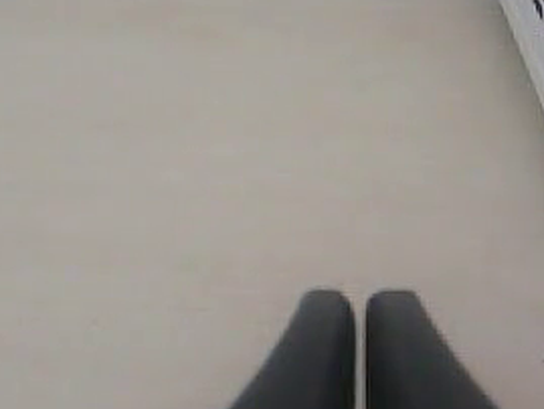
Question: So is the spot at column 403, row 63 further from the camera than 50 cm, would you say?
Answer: yes

